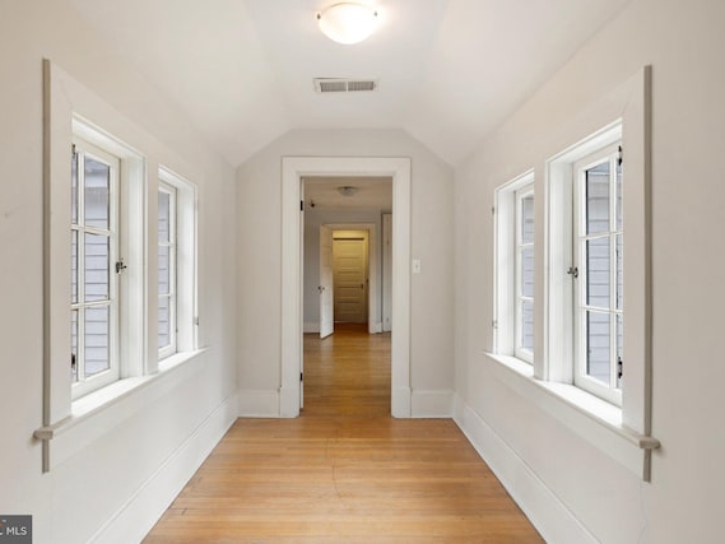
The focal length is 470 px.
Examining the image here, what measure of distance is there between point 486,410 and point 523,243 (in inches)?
43.7

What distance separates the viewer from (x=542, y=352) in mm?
2245

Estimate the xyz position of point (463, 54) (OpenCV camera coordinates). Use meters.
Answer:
(0.50, -1.09, 2.35)

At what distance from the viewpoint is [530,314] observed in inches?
111

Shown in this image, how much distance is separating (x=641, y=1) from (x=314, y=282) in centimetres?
790

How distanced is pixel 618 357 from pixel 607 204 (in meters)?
0.62

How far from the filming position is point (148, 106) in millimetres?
2137

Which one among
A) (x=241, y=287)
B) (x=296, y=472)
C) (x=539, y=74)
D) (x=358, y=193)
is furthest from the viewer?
(x=358, y=193)

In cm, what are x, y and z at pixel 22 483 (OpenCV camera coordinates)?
(-97, 60, 131)

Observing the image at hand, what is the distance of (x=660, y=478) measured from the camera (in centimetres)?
138

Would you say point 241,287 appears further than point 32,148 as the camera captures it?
Yes

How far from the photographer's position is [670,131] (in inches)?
53.2

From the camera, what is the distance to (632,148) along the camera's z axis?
1.51 meters

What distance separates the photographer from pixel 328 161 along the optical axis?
3830 millimetres

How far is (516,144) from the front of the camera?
2571 millimetres

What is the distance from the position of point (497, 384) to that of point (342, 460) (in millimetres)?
1094

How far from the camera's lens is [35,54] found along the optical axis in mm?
1368

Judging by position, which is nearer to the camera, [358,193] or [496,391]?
[496,391]

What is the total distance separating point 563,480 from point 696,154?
4.51 ft

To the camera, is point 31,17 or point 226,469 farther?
point 226,469

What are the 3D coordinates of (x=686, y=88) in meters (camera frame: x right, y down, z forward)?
(0.87, -0.50, 1.29)

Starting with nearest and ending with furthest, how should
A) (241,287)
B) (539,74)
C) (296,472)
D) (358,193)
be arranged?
(539,74), (296,472), (241,287), (358,193)

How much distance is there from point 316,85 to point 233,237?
55.3 inches
